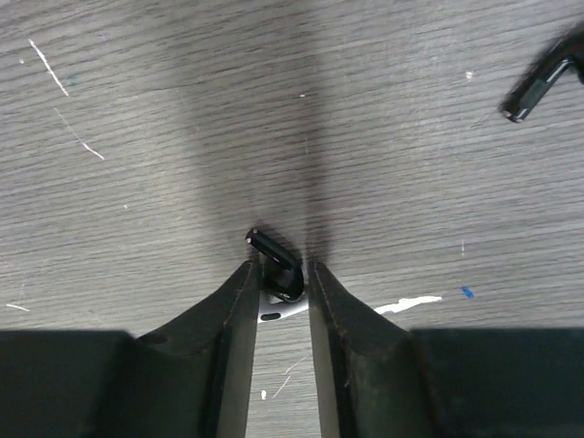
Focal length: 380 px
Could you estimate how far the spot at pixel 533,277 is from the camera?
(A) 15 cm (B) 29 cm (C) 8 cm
(A)
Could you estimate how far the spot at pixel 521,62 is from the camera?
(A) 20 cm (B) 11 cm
(B)
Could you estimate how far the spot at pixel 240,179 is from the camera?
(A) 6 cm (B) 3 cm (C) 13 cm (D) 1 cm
(C)
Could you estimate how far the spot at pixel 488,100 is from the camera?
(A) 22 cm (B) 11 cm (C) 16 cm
(B)
